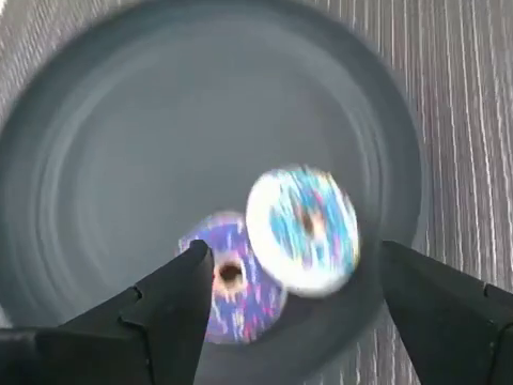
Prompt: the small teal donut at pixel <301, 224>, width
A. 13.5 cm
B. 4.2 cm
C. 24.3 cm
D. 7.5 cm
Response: B.

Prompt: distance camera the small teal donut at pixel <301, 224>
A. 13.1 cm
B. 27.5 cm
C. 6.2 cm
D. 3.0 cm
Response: A.

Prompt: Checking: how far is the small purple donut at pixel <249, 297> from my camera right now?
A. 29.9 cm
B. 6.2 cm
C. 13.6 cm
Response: C.

